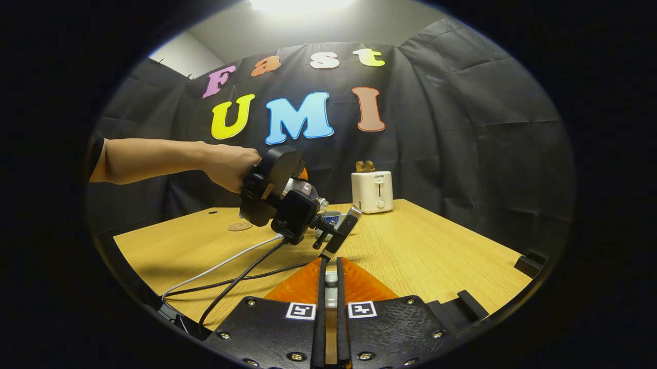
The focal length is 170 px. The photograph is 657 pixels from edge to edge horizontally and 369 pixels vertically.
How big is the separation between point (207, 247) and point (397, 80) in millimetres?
1246

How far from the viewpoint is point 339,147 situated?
2.515ft

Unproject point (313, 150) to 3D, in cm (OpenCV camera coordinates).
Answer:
(-7.7, -20.8, 76.7)

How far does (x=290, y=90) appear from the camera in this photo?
0.746 m

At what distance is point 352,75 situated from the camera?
2.420ft

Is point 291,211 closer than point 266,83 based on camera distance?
Yes

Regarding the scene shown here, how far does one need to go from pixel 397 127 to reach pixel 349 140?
281 millimetres

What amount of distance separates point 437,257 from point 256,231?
0.483 m

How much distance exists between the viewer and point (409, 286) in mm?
162

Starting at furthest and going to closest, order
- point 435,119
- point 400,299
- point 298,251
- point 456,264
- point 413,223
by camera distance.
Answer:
1. point 435,119
2. point 413,223
3. point 298,251
4. point 456,264
5. point 400,299

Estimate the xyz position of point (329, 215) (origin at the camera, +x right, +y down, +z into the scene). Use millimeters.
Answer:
(1, 73, 387)

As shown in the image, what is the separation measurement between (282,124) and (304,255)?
0.720m

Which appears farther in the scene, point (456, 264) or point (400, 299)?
point (456, 264)

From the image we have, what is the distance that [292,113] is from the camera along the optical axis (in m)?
0.748

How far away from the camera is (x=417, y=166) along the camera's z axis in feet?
2.397

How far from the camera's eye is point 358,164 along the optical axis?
0.660 meters

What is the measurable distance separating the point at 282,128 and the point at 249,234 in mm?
600

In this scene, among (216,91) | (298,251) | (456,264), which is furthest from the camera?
(216,91)

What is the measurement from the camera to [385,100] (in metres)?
0.747

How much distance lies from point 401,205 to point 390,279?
1.665 ft

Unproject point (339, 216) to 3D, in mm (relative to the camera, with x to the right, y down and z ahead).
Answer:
(23, 73, 373)

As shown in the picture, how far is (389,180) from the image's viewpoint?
0.545 metres

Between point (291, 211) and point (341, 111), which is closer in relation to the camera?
point (291, 211)
